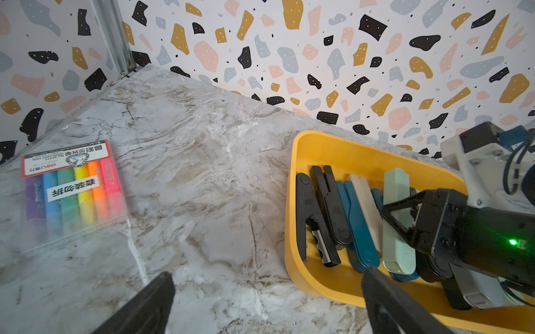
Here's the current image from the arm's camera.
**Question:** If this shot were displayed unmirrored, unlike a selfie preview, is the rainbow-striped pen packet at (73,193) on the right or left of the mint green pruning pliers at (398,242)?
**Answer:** left

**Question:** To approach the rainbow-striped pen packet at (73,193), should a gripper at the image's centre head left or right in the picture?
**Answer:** left

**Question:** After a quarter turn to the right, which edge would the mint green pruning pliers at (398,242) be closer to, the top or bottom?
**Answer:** bottom

